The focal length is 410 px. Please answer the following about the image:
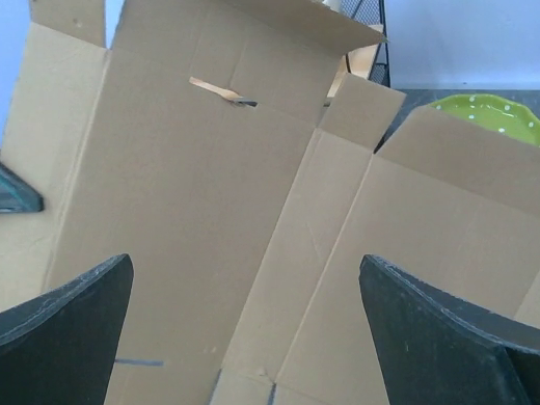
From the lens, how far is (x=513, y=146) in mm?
290

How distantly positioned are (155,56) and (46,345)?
24.1 cm

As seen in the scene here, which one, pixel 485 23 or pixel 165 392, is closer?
pixel 165 392

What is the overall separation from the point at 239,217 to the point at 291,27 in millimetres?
149

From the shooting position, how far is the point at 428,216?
0.31m

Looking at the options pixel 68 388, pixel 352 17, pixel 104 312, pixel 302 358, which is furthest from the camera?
pixel 352 17

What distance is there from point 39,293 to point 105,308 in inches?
8.89

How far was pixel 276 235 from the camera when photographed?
1.133 ft

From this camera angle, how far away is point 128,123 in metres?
0.29

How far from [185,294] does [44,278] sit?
0.361ft

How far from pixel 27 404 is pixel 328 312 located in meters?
0.29

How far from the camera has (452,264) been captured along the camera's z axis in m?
0.32

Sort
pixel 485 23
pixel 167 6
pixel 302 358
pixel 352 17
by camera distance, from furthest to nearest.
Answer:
1. pixel 485 23
2. pixel 352 17
3. pixel 302 358
4. pixel 167 6

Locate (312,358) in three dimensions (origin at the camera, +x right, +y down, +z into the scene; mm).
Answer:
(37, 137, 356)

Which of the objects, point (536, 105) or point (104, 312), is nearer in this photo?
point (104, 312)

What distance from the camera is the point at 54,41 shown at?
26.9cm

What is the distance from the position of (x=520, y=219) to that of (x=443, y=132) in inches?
3.52

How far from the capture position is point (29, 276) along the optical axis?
302 mm

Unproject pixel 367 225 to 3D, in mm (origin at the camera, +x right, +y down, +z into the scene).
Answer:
(77, 19, 328)

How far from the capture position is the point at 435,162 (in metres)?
0.30

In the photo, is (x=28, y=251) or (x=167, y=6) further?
(x=28, y=251)

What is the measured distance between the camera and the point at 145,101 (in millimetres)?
289

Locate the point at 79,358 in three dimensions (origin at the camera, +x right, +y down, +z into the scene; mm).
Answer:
(-49, 40, 101)
